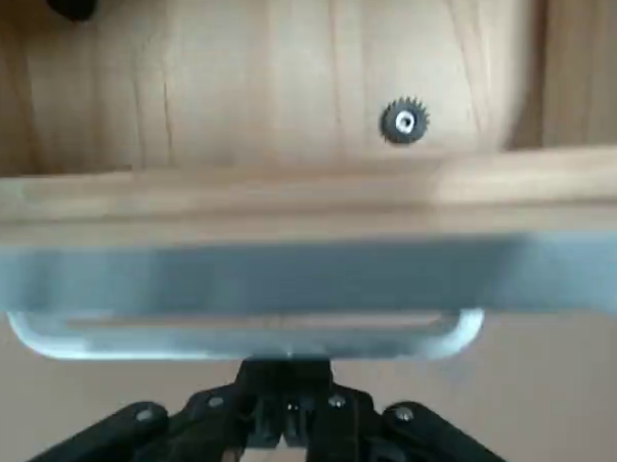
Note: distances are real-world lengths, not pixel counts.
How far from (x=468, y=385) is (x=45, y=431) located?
0.49m

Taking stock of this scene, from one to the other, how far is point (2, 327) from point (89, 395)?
0.414 ft

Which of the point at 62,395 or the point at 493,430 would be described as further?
the point at 62,395

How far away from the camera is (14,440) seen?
1.571ft

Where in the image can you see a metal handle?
[108,340]

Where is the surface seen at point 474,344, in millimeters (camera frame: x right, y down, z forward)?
(164, 113, 386)

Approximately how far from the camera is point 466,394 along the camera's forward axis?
39.5cm

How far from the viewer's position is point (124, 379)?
1.461 feet

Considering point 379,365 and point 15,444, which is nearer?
point 379,365

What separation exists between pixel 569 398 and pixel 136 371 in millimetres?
454

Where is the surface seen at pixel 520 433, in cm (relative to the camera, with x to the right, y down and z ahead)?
(21.5, 20.7, 39.3)

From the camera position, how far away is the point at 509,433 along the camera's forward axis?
395 mm

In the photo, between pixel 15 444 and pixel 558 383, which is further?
pixel 15 444

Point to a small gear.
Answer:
(401, 119)

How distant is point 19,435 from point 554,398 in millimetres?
603

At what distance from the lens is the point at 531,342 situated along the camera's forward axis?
0.38 metres

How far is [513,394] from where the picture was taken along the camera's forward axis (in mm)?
388

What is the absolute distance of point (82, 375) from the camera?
45.2 centimetres

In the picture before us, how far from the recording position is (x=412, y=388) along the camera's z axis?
0.40 metres
